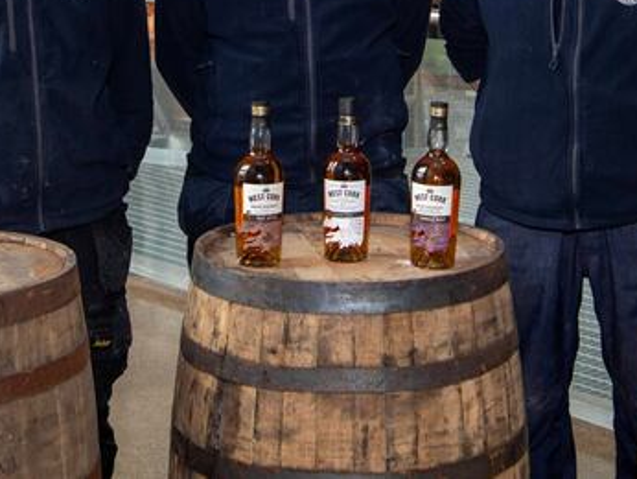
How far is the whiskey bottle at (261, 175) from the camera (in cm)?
191.1
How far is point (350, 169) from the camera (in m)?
1.913
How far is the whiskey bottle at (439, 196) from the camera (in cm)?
189.3
